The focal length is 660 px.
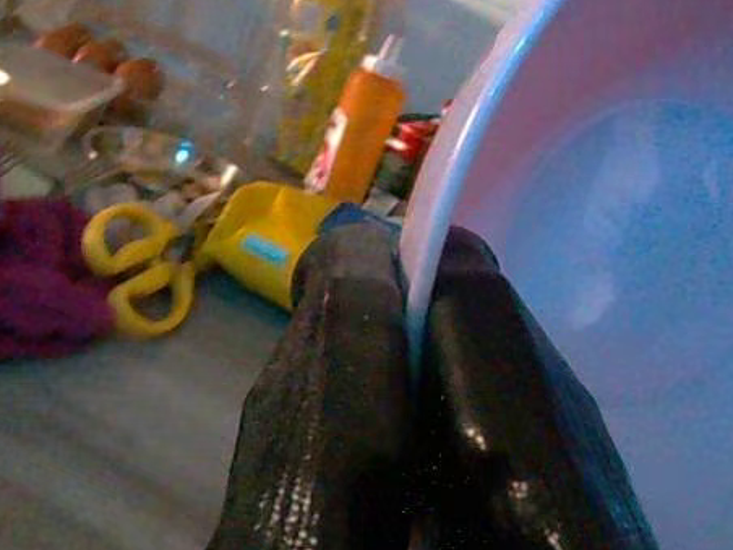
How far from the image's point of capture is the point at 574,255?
13.2cm

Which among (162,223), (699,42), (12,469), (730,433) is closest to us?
(699,42)

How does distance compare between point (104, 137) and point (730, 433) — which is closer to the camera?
point (730, 433)

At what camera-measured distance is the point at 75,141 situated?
0.485 metres

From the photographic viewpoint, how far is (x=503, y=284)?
7.4cm

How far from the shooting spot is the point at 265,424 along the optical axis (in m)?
0.061

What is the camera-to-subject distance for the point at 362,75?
20.06 inches

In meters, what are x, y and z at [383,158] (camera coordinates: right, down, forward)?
(0.013, -0.096, 0.532)

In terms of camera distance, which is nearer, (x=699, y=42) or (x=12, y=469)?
(x=699, y=42)

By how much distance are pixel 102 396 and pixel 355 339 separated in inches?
10.02

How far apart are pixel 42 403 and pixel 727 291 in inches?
9.87

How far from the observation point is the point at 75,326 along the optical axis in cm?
27.9

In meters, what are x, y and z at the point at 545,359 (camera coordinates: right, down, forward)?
(0.018, 0.008, 0.067)

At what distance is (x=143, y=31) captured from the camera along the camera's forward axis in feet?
2.624

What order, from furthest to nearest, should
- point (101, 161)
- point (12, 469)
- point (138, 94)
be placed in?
point (138, 94) → point (101, 161) → point (12, 469)

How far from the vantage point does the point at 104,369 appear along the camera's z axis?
11.92 inches

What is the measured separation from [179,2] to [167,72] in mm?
129

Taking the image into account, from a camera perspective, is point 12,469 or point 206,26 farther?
point 206,26

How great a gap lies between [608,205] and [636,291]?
0.79 inches

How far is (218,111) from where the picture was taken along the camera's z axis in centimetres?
70.3

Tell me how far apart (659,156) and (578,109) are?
2.1 cm

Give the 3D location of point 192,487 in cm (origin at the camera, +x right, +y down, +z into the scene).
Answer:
(-6.9, 8.3, 26.3)
